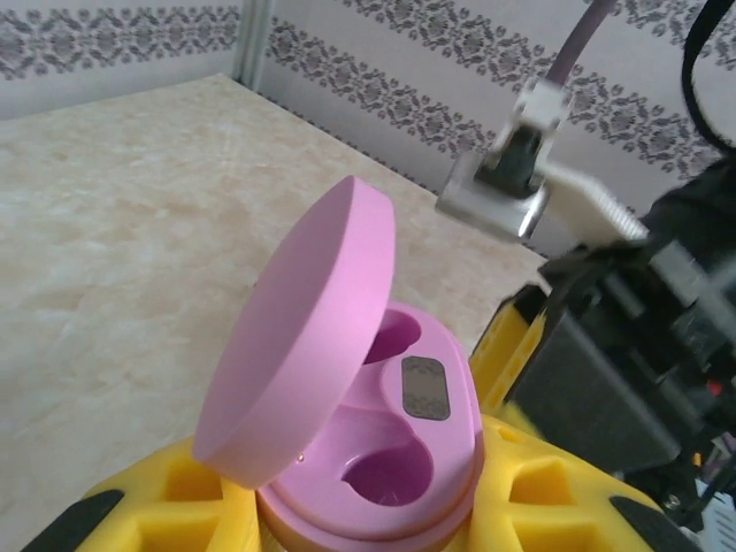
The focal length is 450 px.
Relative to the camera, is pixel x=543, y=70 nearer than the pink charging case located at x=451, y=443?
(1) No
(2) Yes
(1)
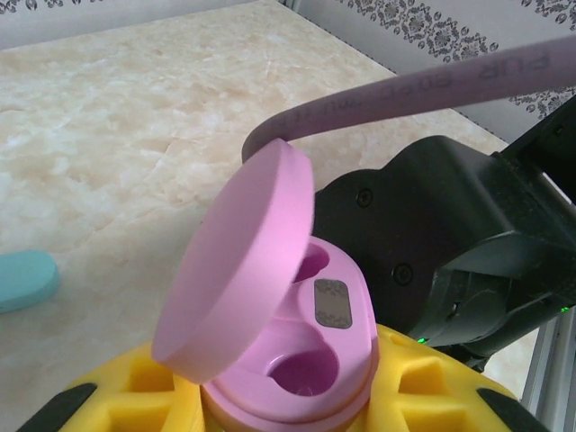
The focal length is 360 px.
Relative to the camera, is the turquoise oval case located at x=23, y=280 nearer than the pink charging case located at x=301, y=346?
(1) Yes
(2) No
(2)
